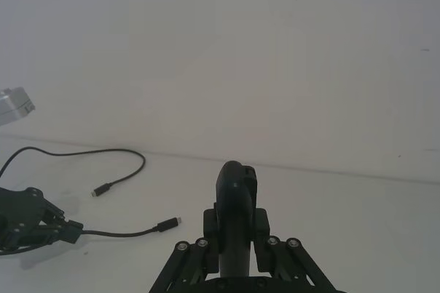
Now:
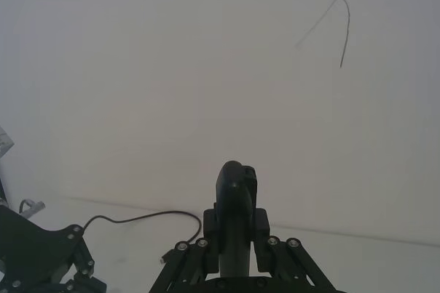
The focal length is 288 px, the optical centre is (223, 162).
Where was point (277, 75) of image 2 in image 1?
[232, 2]
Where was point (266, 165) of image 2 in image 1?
[216, 100]
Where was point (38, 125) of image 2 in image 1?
out of view
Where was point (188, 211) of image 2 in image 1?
[134, 150]
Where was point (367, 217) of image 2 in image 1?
[307, 153]
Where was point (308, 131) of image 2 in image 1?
[259, 66]
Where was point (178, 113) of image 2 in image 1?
[123, 38]
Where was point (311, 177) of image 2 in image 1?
[259, 114]
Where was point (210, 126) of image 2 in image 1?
[159, 56]
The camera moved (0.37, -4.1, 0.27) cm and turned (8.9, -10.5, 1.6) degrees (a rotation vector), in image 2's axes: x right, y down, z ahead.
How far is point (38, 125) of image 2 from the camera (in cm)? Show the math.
In image 1: out of view, so can't triangulate
Depth ≈ 71.6 cm
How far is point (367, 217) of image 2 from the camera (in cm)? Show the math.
In image 1: (307, 153)
Lens distortion: small
Corrected for the turn = (307, 153) rotated by (-8.9, 10.5, -1.6) degrees = (369, 196)
Shift in y = 196 - 217 = -21 px
Pixels from centre = 196 - 162 = 34 px
Depth = (focal length × move down - pixels from centre × move ahead) / shift = (288 × (-4.1) - 34 × 0.27) / (-21) = (-1180.8 - 9.18) / (-21) = -1189.98 / (-21) = 56.7 cm
